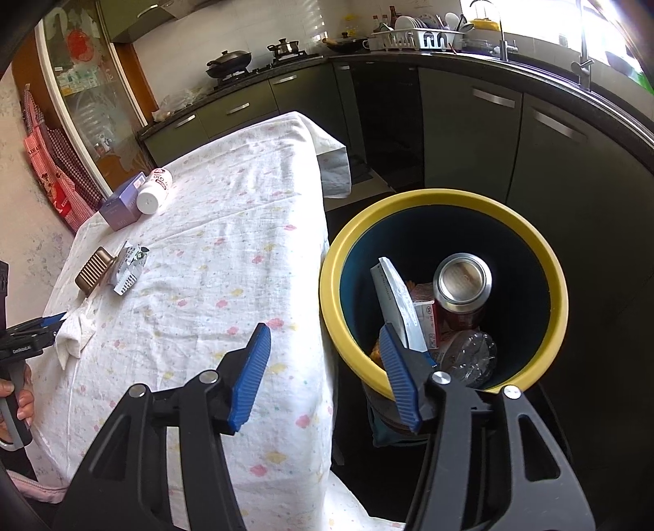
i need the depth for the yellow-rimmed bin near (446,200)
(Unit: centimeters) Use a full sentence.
The yellow-rimmed bin near (446,200) has a depth from the camera of 25.7 cm.
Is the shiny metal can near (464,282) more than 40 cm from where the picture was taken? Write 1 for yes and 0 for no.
0
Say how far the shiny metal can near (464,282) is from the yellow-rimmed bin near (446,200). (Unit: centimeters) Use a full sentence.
A straight line from the shiny metal can near (464,282) to the yellow-rimmed bin near (446,200) would be 9.9 cm long.
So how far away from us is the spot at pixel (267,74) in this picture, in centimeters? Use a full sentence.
The spot at pixel (267,74) appears at a camera distance of 112.3 cm.
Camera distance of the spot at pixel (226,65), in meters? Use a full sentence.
Relative to the camera, the spot at pixel (226,65) sits at a depth of 1.113 m.
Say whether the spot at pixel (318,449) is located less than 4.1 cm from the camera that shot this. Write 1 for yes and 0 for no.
0
